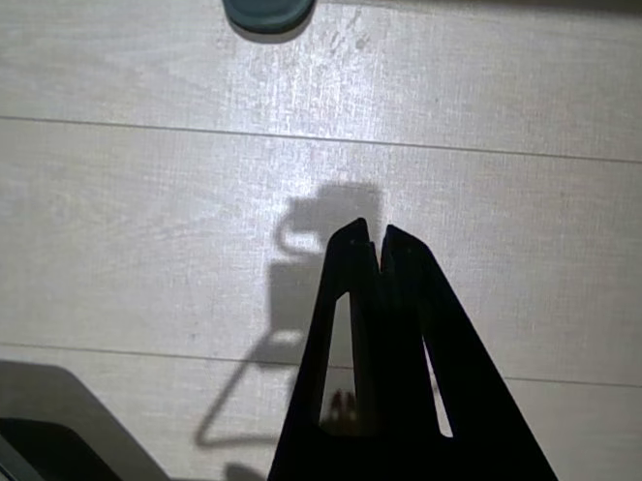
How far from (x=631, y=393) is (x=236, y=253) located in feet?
1.214

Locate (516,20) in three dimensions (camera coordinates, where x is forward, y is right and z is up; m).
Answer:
(0.534, 0.166, 0.187)

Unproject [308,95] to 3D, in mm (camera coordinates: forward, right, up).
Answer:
(536, -12, 124)

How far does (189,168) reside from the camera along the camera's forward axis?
0.538 meters

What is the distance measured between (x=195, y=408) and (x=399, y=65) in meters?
0.347

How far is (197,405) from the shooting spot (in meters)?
0.542

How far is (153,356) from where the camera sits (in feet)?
1.777

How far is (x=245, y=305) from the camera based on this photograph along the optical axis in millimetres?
540

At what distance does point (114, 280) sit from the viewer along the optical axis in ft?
1.773

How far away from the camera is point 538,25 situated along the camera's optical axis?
0.534 metres

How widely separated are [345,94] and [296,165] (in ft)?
0.239

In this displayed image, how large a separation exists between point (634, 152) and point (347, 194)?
0.252 m

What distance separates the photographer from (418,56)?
1.754ft

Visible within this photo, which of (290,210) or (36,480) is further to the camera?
(290,210)

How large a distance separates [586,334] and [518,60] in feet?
0.803

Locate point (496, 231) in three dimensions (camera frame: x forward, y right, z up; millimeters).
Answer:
(537, 150, 7)

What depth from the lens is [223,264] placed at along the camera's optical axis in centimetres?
54.0

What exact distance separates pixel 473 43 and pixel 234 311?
0.309 metres

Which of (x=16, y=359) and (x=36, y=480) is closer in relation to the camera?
(x=36, y=480)

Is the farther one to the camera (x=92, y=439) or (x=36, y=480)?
(x=92, y=439)

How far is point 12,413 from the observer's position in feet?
1.787
